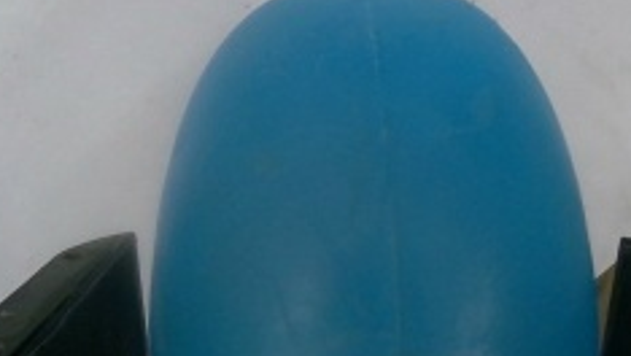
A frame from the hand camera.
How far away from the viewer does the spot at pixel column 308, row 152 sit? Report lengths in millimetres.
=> ~78 millimetres
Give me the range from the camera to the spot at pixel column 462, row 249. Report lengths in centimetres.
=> ~7.1 centimetres
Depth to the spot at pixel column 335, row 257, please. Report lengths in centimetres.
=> ~7.0 centimetres
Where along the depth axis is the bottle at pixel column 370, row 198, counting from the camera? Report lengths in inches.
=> ~2.9 inches
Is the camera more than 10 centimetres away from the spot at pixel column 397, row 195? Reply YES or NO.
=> NO
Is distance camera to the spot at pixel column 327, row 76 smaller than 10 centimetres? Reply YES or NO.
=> YES
